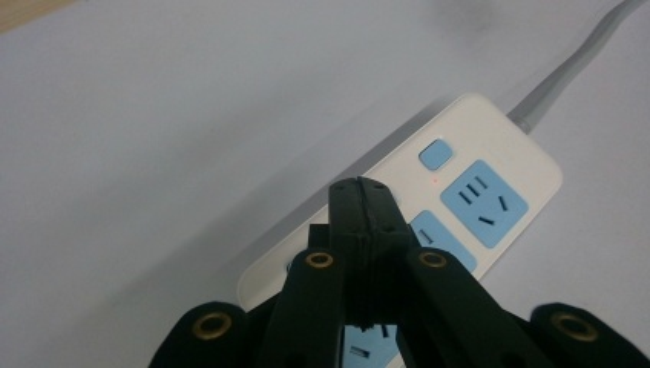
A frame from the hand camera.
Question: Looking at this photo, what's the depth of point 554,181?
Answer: I'd estimate 171mm.

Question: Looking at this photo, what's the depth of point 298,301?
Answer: I'd estimate 59mm.

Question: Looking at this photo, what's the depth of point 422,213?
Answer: I'd estimate 156mm.

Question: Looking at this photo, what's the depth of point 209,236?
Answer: I'd estimate 171mm.

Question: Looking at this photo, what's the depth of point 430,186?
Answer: I'd estimate 162mm.

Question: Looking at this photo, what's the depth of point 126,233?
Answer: I'd estimate 167mm.

